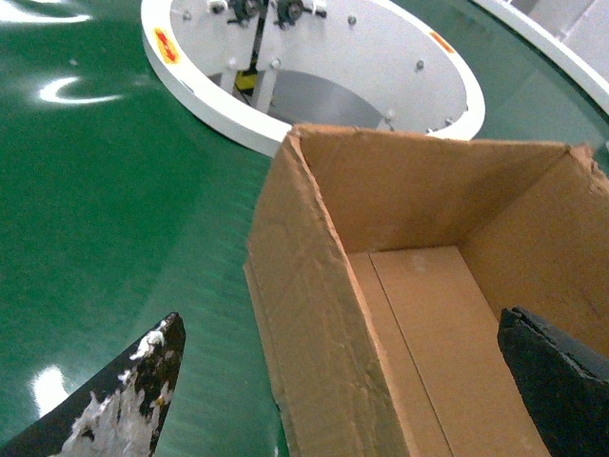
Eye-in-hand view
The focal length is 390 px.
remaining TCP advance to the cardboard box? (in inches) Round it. 13
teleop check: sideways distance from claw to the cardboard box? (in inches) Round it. 4 to the right
